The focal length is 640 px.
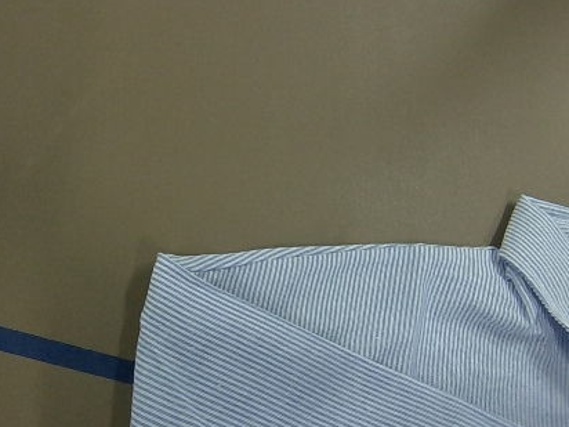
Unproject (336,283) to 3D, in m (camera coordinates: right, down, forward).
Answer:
(0.026, 0.035, 0.323)

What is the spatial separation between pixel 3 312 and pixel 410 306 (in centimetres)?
19.3

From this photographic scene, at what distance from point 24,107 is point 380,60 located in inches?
7.69

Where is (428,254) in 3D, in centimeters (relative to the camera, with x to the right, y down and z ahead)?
(7.4, 2.1, 33.8)

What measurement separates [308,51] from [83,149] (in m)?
0.136

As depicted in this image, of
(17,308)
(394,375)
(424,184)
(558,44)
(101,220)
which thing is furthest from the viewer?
(558,44)

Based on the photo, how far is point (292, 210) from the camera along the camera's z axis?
32.8 centimetres

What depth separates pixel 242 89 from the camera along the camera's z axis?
0.337 metres

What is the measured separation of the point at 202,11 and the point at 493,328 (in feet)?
0.742

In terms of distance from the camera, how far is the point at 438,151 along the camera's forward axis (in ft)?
1.196

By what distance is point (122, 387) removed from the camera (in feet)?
0.917

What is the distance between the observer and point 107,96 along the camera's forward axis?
0.312m

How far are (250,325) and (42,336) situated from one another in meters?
0.094

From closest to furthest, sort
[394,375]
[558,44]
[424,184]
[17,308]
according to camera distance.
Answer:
1. [17,308]
2. [394,375]
3. [424,184]
4. [558,44]

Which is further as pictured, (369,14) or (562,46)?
(562,46)

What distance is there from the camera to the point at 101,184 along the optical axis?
300 mm

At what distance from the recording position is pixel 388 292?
0.328 metres

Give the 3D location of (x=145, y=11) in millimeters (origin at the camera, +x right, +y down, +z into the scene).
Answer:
(-73, -106, 332)

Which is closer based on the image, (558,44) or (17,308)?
(17,308)

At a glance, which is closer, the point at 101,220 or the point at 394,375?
the point at 101,220

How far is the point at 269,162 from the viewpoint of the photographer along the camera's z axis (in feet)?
1.085

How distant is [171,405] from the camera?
279mm

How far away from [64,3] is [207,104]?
88mm
